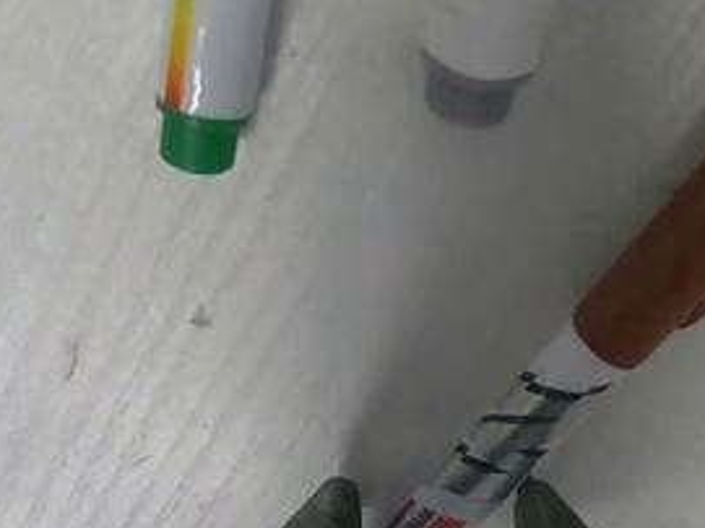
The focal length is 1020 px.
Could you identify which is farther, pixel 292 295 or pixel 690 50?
pixel 292 295

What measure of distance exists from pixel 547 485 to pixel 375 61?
0.059m

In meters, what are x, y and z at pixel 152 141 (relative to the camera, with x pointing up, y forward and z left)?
(0.014, 0.128, 0.024)

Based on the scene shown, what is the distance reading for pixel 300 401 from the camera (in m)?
0.142

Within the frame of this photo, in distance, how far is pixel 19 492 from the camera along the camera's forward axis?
158 mm

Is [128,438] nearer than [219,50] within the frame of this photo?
No

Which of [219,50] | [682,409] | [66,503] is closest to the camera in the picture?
[219,50]

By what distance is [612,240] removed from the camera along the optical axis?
0.124 m

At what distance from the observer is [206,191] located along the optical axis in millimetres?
129

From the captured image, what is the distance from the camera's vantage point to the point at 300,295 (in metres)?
0.134

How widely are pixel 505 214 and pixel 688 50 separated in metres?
0.028

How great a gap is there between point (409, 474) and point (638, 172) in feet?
0.181

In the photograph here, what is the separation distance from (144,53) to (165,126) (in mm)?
11

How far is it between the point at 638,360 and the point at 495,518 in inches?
1.46

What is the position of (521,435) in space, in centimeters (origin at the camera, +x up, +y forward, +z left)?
(-2.3, 13.3, -2.3)

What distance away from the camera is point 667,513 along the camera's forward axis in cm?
14.3

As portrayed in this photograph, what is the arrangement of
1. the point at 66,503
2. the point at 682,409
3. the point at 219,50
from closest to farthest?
1. the point at 219,50
2. the point at 682,409
3. the point at 66,503

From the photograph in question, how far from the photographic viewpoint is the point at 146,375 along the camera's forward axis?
0.144 meters

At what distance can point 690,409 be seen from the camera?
0.134 meters

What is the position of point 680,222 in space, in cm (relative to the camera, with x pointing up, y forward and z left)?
(0.5, 11.5, -3.8)

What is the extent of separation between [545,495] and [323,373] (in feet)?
0.113

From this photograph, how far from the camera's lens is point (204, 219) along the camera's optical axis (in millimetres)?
131
